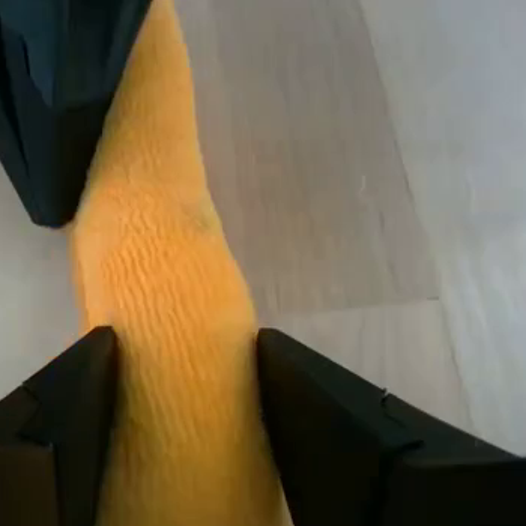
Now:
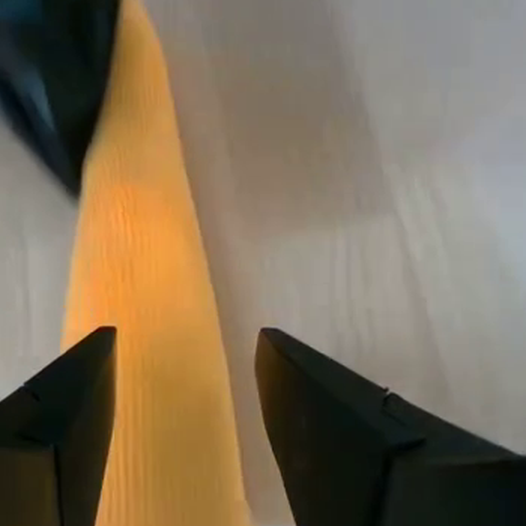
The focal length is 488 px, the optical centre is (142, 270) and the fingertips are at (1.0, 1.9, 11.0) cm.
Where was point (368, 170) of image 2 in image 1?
[408, 248]
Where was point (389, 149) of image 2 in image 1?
[435, 226]
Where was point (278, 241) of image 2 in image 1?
[294, 311]
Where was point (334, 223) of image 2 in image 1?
[362, 300]
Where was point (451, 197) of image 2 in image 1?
[500, 286]
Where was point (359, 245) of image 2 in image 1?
[393, 328]
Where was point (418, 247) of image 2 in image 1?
[463, 335]
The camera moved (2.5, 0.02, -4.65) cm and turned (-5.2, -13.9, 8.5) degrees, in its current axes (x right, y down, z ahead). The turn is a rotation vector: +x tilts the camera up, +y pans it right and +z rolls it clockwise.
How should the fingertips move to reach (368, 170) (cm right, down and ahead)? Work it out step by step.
Match in image 1: (408, 248)
Lens distortion: small
With the camera's turn undone = (408, 248) rotated by (5.2, 13.9, -8.5) degrees = (582, 137)
Parallax in x = 582 − 368 = 214 px
Pixels from centre = 582 − 142 = 440 px
Depth = (focal length × move right − pixels from centre × move ahead) ÷ parallax = (488 × 2.5 − 440 × (-4.65)) ÷ 214 = (1220 − (-2046)) ÷ 214 = 3266 ÷ 214 = 15.3 cm
Right of the camera = (x − centre x) × depth ÷ focal length = (368 − 142) × 15.3 ÷ 488 = 7.1 cm
Down from the camera = (y − centre y) × depth ÷ focal length = (170 − 270) × 15.3 ÷ 488 = -3.1 cm
Offset = (right, down, depth) − fingertips = (7.1, -3.1, 15.3) − (1.0, 1.9, 11.0) = (6.1, -5.0, 4.3) cm
Would the fingertips close on that exact spot? no
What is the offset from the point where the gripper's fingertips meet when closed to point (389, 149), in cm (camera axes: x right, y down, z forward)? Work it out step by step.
Match in image 1: (435, 226)
Lens distortion: small
With the camera's turn undone = (435, 226) rotated by (5.2, 13.9, -8.5) degrees = (619, 104)
Parallax in x = 619 − 389 = 230 px
Pixels from centre = 619 − 142 = 477 px
Depth = (focal length × move right − pixels from centre × move ahead) ÷ parallax = (488 × 2.5 − 477 × (-4.65)) ÷ 230 = (1220 − (-2218.05)) ÷ 230 = 3438.05 ÷ 230 = 14.9 cm
Right of the camera = (x − centre x) × depth ÷ focal length = (389 − 142) × 14.9 ÷ 488 = 7.5 cm
Down from the camera = (y − centre y) × depth ÷ focal length = (149 − 270) × 14.9 ÷ 488 = -3.7 cm
Offset = (right, down, depth) − fingertips = (7.5, -3.7, 14.9) − (1.0, 1.9, 11.0) = (6.5, -5.6, 3.9) cm
Would the fingertips close on that exact spot? no
